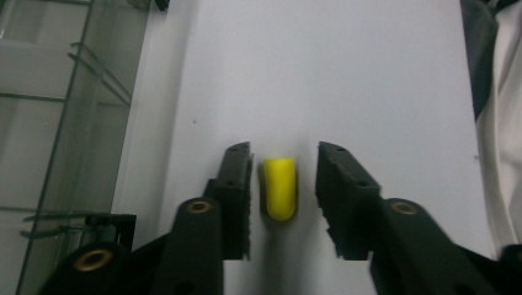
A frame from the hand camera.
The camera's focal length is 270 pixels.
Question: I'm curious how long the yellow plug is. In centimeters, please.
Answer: Around 2.5 cm

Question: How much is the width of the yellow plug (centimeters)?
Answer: Around 1.1 cm

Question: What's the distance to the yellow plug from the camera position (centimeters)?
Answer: Around 10.5 cm

